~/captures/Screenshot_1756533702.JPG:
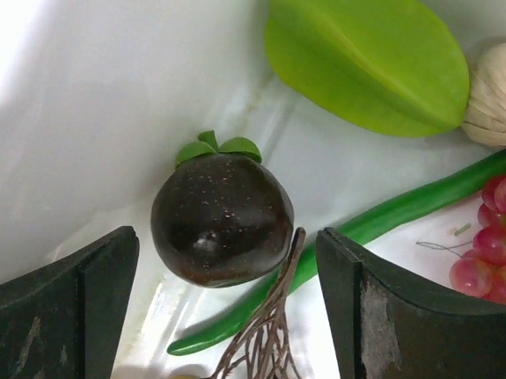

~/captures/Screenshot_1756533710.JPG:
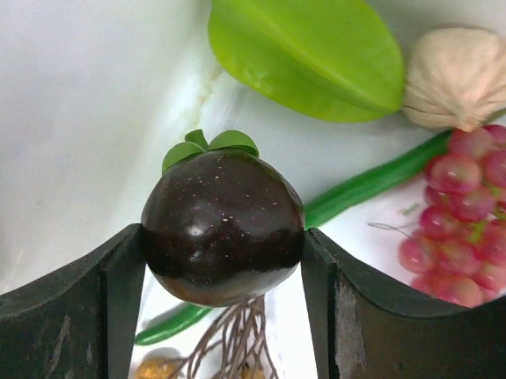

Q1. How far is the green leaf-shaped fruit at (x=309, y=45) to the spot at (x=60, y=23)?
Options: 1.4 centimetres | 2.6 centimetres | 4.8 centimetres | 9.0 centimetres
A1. 9.0 centimetres

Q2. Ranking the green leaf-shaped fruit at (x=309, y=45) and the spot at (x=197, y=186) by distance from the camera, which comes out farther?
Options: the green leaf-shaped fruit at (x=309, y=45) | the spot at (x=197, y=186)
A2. the green leaf-shaped fruit at (x=309, y=45)

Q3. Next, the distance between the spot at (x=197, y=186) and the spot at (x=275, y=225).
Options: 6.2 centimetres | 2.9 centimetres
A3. 2.9 centimetres

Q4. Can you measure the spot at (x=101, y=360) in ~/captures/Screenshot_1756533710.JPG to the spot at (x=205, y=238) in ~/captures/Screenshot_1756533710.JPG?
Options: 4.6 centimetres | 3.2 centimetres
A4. 4.6 centimetres

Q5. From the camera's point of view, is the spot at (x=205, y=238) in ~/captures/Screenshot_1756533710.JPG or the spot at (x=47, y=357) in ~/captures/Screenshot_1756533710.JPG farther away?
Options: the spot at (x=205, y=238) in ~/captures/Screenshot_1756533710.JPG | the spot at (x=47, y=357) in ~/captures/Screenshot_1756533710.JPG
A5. the spot at (x=205, y=238) in ~/captures/Screenshot_1756533710.JPG

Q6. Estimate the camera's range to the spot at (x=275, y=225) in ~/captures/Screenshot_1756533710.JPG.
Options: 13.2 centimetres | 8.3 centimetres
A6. 13.2 centimetres

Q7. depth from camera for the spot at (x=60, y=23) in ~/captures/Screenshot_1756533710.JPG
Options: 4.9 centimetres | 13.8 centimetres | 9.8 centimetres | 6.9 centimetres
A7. 9.8 centimetres

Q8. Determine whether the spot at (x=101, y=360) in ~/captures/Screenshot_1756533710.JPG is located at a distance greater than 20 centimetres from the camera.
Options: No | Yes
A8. No

